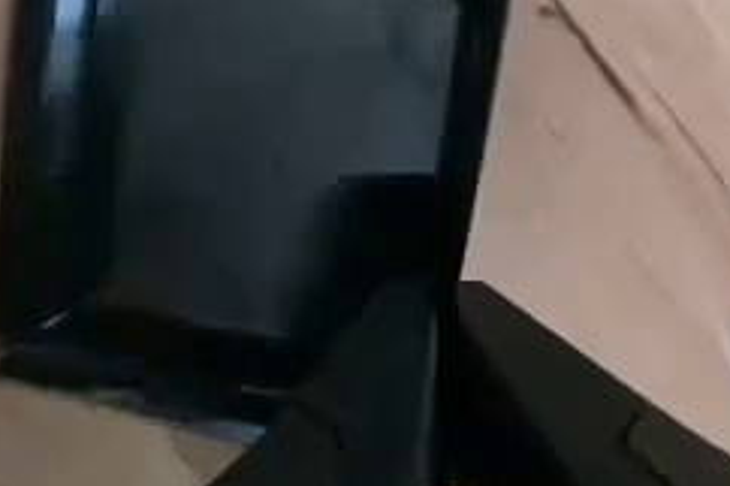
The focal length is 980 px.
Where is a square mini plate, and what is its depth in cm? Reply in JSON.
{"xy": [260, 25], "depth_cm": 12.7}
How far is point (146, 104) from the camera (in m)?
0.131
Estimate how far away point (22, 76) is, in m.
0.133
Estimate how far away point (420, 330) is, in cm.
9.0
